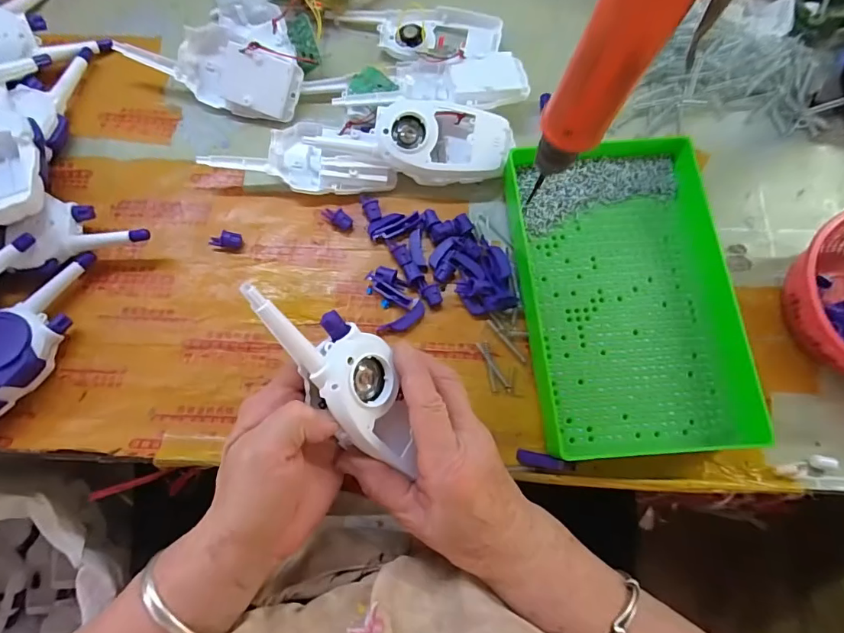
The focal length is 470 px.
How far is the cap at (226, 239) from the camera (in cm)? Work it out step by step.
Opposite edges: (210, 238), (244, 245)
True span ≈ 2.9 cm
Span in pixels = √((244 − 210)² + (245 − 238)²) = 35 px
Distance = focal length × true span ÷ span in pixels = 470 × 2.9 ÷ 35 = 38.9 cm
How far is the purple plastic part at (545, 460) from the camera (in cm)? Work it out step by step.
Opposite edges: (515, 456), (573, 468)
True span ≈ 4.3 cm
Span in pixels = √((573 − 515)² + (468 − 456)²) = 59 px
Distance = focal length × true span ÷ span in pixels = 470 × 4.3 ÷ 59 = 34.3 cm
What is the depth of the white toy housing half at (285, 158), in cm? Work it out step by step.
Opposite edges: (197, 156), (396, 185)
True span ≈ 17.4 cm
Span in pixels = √((396 − 197)² + (185 − 156)²) = 201 px
Distance = focal length × true span ÷ span in pixels = 470 × 17.4 ÷ 201 = 40.7 cm
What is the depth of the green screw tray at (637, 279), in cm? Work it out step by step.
Opposite edges: (607, 140), (662, 455)
True span ≈ 24.8 cm
Span in pixels = √((662 − 607)² + (455 − 140)²) = 320 px
Distance = focal length × true span ÷ span in pixels = 470 × 24.8 ÷ 320 = 36.4 cm
